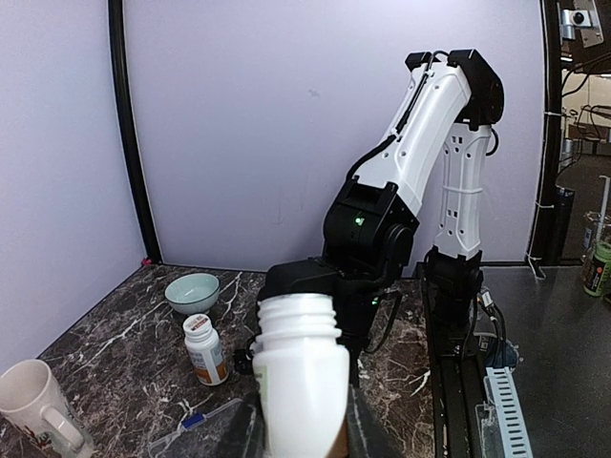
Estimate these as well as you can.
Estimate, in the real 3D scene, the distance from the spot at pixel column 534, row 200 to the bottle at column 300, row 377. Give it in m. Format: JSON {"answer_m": 0.762}
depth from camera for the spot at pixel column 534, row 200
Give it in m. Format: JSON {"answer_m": 0.608}
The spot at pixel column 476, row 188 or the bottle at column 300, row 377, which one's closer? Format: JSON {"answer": "bottle at column 300, row 377"}
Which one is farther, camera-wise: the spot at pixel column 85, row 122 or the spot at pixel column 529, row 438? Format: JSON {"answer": "spot at pixel column 85, row 122"}
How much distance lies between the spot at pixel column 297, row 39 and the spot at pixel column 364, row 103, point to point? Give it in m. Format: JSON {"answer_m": 0.198}
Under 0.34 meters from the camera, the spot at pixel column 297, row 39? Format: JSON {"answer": false}
